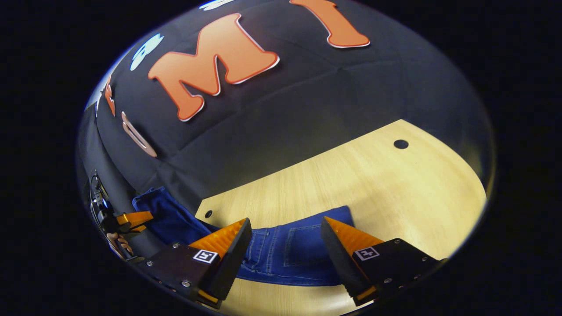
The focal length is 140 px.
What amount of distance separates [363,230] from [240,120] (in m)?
0.434

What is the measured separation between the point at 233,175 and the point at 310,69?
498mm

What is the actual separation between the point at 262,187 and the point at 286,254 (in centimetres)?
31.1

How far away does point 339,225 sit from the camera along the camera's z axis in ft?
0.376

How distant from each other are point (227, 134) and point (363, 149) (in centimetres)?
43.9

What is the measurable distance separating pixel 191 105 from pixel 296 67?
31.9cm

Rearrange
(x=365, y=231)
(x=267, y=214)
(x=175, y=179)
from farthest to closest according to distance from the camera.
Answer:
(x=175, y=179) → (x=267, y=214) → (x=365, y=231)

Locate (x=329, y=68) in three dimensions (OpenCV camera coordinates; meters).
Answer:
(0.131, -0.296, 0.292)

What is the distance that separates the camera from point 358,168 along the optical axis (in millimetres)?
355

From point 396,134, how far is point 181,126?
740 mm

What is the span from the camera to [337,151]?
1.481 ft

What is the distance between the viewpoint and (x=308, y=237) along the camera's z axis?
21.6 cm

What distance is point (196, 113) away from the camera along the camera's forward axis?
336 millimetres

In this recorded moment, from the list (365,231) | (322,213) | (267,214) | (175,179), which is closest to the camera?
(365,231)

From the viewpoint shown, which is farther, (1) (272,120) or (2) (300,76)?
(1) (272,120)

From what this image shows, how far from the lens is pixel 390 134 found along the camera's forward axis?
1.264ft

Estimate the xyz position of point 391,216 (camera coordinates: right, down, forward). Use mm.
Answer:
(219, 124, 195)

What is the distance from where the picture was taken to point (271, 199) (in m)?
0.419

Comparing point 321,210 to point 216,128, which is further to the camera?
point 216,128

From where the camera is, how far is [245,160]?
0.480 m

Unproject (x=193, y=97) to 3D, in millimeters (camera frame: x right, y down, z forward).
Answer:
(-257, -210, 304)

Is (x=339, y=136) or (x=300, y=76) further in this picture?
(x=339, y=136)

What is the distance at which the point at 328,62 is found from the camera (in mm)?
280
